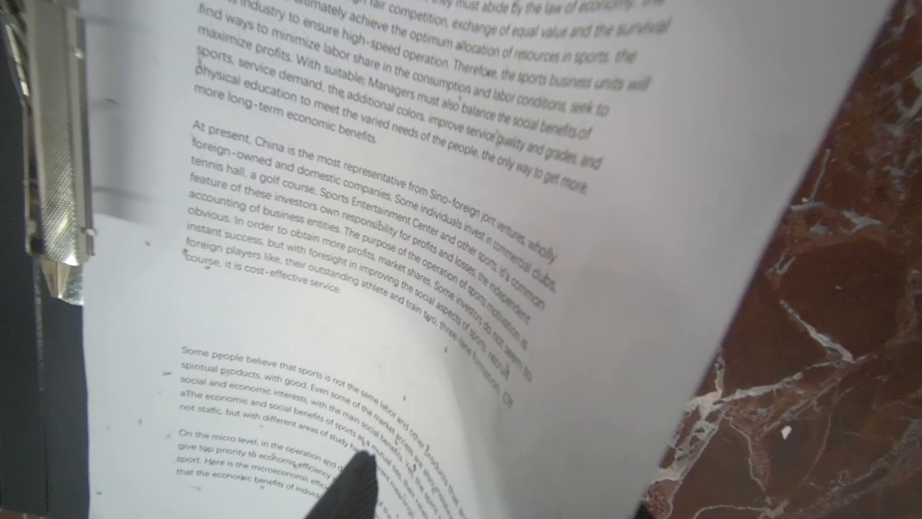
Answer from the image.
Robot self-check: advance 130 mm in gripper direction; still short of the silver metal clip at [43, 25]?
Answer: no
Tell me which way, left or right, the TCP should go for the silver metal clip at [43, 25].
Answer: Should be left.
